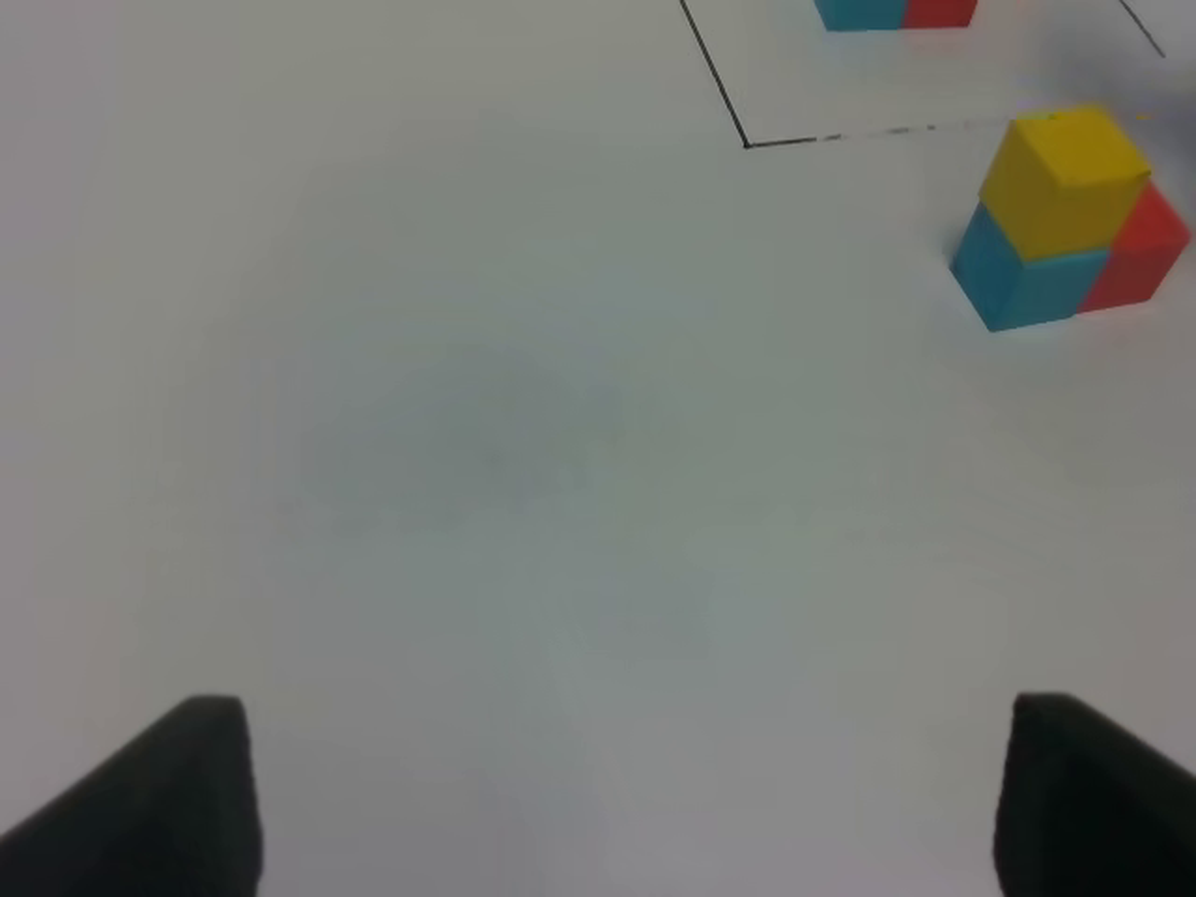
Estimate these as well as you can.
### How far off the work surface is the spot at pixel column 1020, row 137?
2.8 inches.

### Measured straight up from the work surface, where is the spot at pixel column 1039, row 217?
2.1 inches.

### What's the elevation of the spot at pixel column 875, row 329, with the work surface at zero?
0.0 inches.

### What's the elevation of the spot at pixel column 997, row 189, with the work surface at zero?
1.8 inches.

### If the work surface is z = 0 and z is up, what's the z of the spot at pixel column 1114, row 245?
1.3 inches.

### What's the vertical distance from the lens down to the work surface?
13.1 inches.

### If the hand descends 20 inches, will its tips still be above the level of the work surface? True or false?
False.

